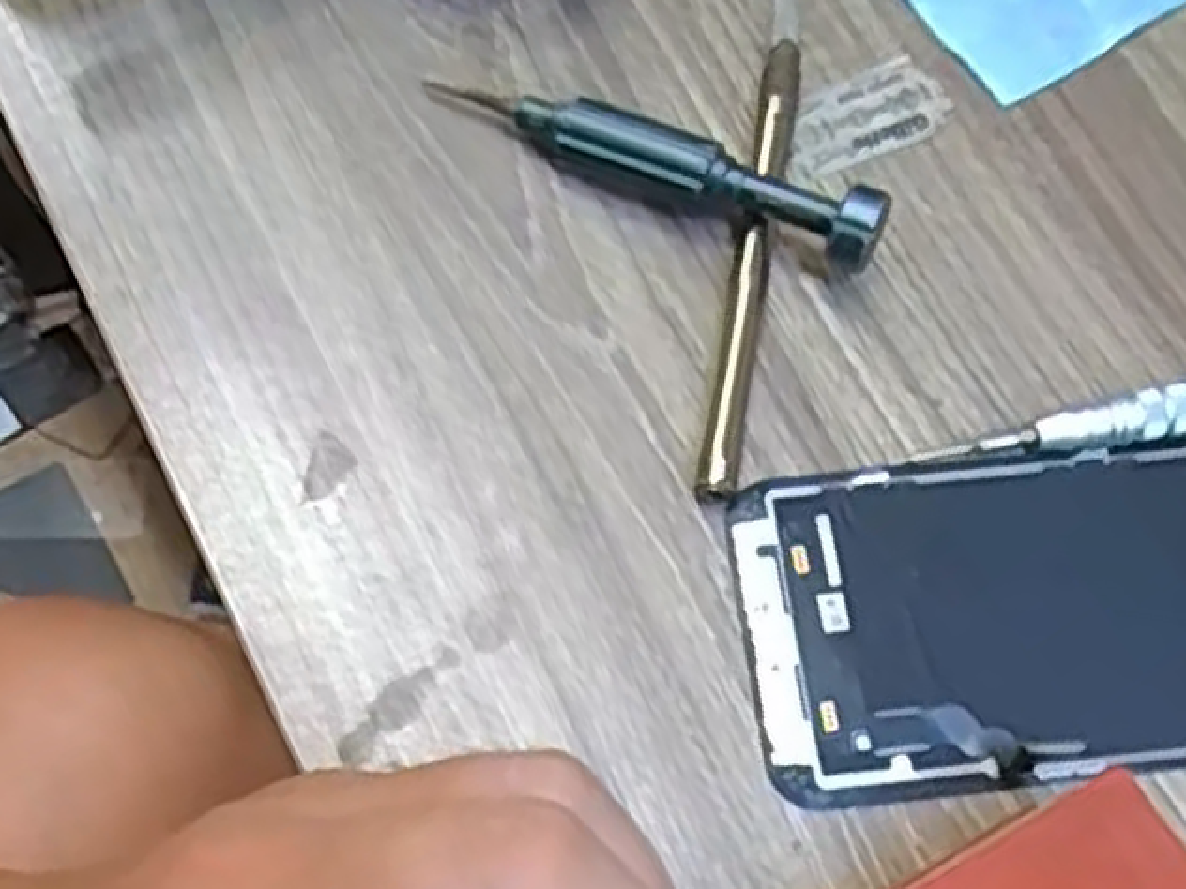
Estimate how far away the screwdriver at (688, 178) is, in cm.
30.8
